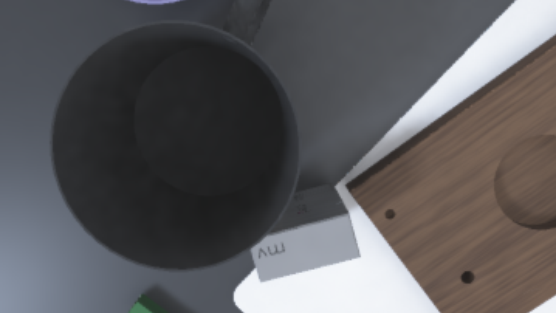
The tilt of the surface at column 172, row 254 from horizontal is 89 degrees.
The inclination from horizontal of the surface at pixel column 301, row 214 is 90 degrees.
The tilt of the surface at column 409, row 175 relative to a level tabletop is 0 degrees.
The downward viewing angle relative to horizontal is 81 degrees.
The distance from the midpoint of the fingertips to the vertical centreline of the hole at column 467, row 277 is 0.11 m.
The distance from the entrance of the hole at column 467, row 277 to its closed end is 0.01 m.
